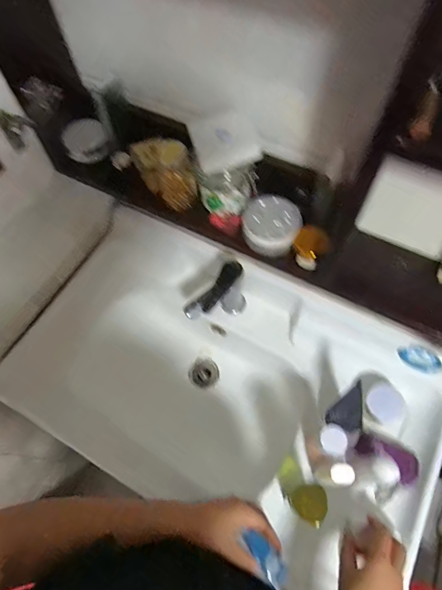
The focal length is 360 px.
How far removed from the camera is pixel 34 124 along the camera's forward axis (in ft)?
1.697

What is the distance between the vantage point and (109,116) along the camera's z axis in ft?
1.667

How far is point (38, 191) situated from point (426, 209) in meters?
0.566

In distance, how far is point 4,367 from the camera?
2.388ft

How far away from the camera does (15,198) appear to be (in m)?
0.563

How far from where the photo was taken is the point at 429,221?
44.5 cm

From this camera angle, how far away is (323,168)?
0.427 meters

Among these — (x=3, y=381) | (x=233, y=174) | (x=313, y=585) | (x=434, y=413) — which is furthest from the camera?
(x=3, y=381)

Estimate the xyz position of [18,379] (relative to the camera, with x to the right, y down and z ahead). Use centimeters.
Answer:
(-41.3, 17.3, 74.3)

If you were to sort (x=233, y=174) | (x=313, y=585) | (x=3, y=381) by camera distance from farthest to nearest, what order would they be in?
(x=3, y=381) → (x=313, y=585) → (x=233, y=174)

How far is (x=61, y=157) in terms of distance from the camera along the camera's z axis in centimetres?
58.2

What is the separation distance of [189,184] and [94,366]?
50.8 cm

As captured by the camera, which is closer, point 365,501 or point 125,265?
point 365,501

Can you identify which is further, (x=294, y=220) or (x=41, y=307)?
(x=41, y=307)

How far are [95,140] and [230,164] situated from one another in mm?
234

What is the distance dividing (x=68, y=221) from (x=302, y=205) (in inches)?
17.97

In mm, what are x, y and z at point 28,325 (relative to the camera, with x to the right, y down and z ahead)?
(-396, 63, 750)

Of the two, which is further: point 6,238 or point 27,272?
point 27,272

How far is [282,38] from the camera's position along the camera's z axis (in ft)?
1.273

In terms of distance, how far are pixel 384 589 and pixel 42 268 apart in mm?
735

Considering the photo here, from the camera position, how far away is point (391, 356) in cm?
69.5

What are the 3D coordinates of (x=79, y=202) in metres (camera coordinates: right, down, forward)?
(-0.272, -0.177, 0.697)

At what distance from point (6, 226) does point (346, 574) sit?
69.7 centimetres
